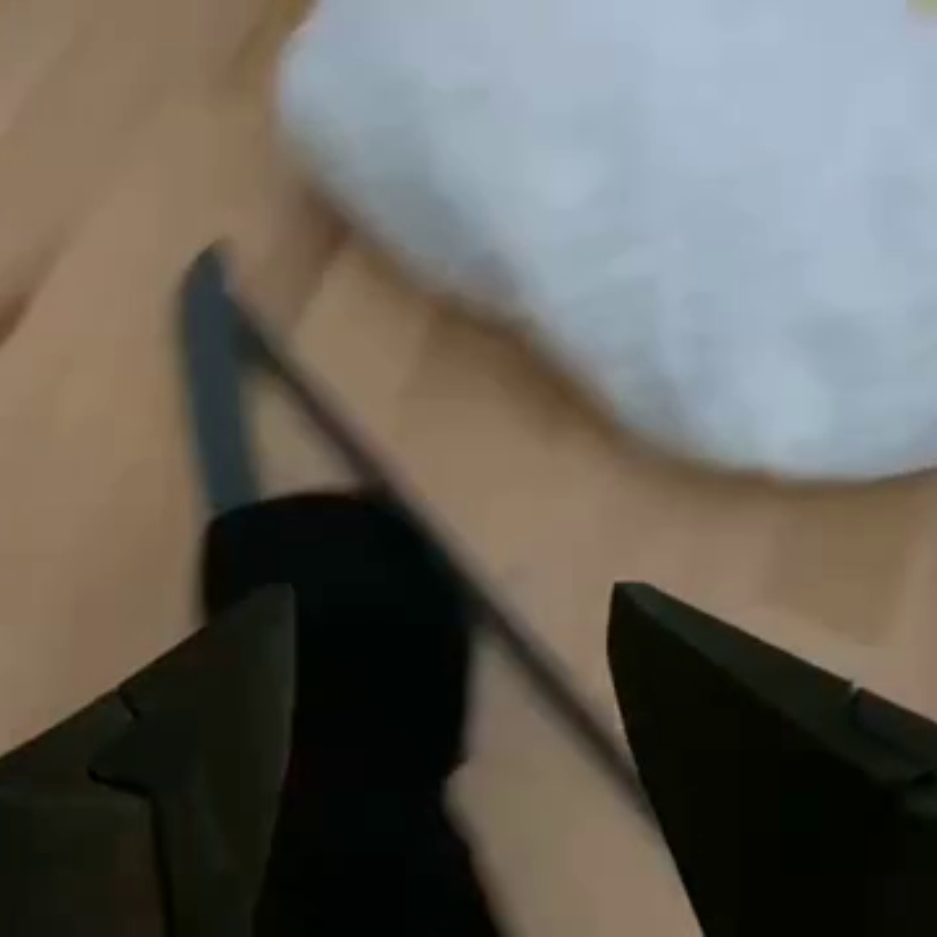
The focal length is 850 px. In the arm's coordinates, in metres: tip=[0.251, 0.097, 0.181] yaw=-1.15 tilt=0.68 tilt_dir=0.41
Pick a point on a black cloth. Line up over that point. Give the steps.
Black cloth: at (363, 649)
Spot straight below the gripper: (390, 695)
Error right in the image ≈ -0.009 m
Error up in the image ≈ 0.015 m
Image right, in the arm's axes = (cos(yaw), sin(yaw)) = (cos(-1.15), sin(-1.15)) = (0.408, -0.913)
Image up, in the arm's axes = (-sin(yaw), cos(yaw)) = (0.913, 0.408)
Move = error right · image right + error up · image up = -0.009 · (0.408, -0.913) + 0.015 · (0.913, 0.408) = (0.010, 0.014) m
New position = tip + move = (0.251, 0.097) + (0.010, 0.014) = (0.261, 0.111) m
Distance to move = √(0.010² + 0.014²) = 0.017 m
Lined up already (within 0.02 m)? 0.017 < 0.02, so yes
